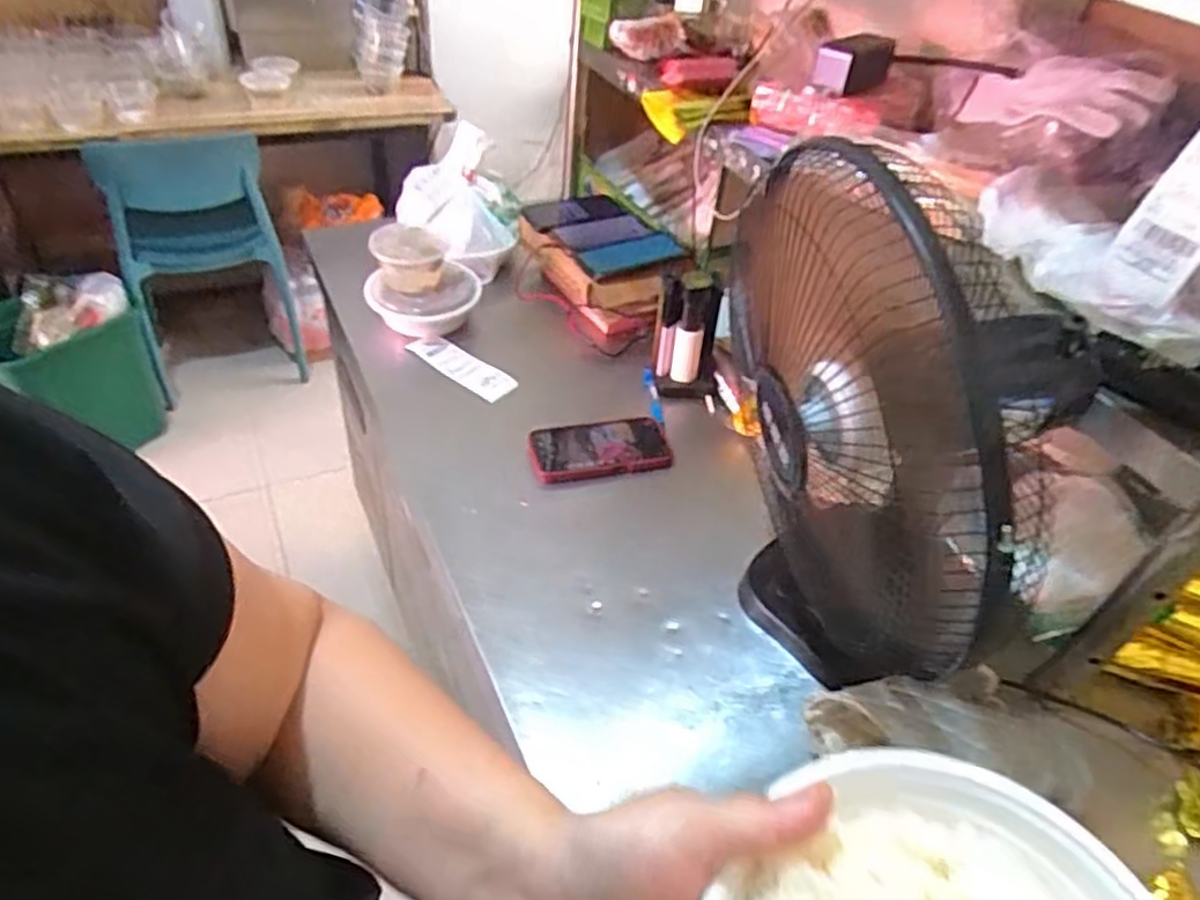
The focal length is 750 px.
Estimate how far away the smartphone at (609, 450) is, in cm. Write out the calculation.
Edges: (529, 457), (667, 440)
True size across the view ≈ 18.0 cm
Size in the image = √((667 − 529)² + (457 − 440)²) = 139 px
Depth = focal length × true size ÷ size in the image = 750 × 18.0 ÷ 139 = 97.1 cm
